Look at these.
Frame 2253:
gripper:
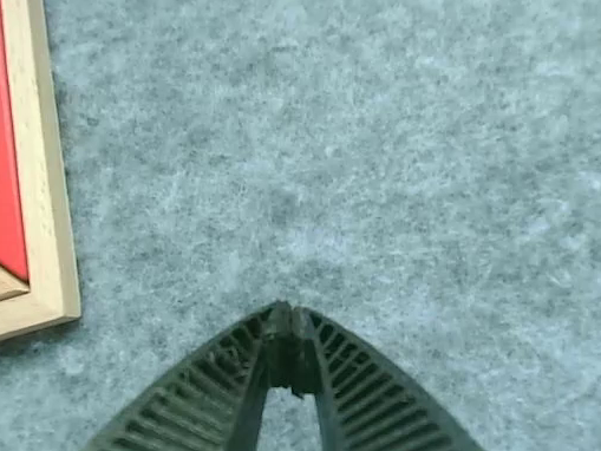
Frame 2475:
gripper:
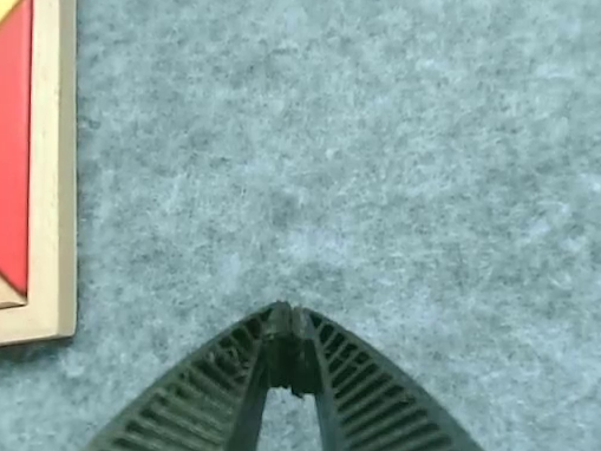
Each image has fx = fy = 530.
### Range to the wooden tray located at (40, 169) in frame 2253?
159 mm.

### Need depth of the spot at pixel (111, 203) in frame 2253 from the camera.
162 mm.

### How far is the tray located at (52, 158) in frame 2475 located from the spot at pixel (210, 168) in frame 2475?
46 mm.

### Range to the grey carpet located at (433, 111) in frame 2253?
143 mm.

